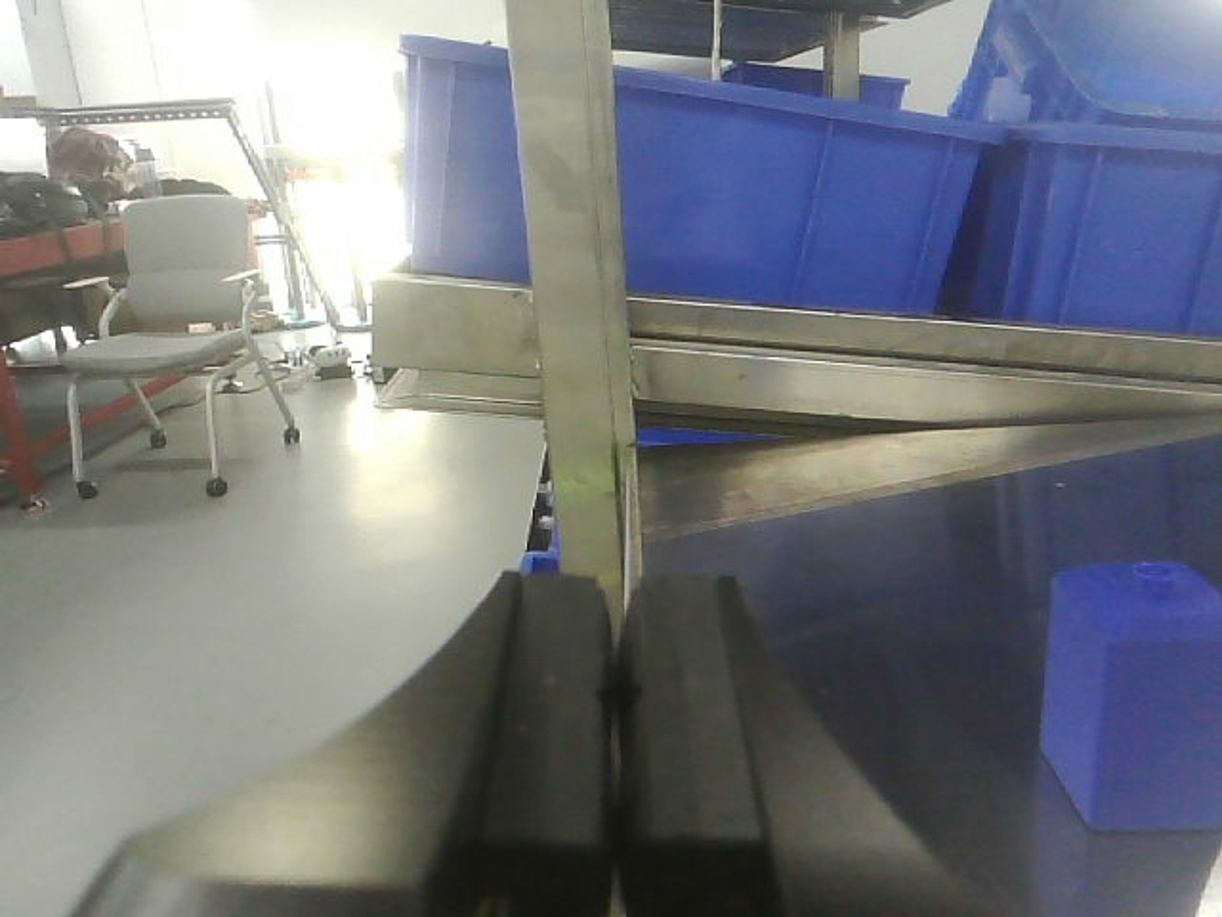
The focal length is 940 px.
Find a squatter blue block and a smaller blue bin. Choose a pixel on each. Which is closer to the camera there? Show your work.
Squatter blue block: pixel (1131, 740), depth ≈ 28.2 cm
Smaller blue bin: pixel (1104, 214), depth ≈ 70.2 cm
Comparison: 28.2 < 70.2
Closer to the camera: squatter blue block
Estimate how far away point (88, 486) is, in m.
2.73
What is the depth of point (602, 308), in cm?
63.6
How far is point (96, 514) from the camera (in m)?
2.56
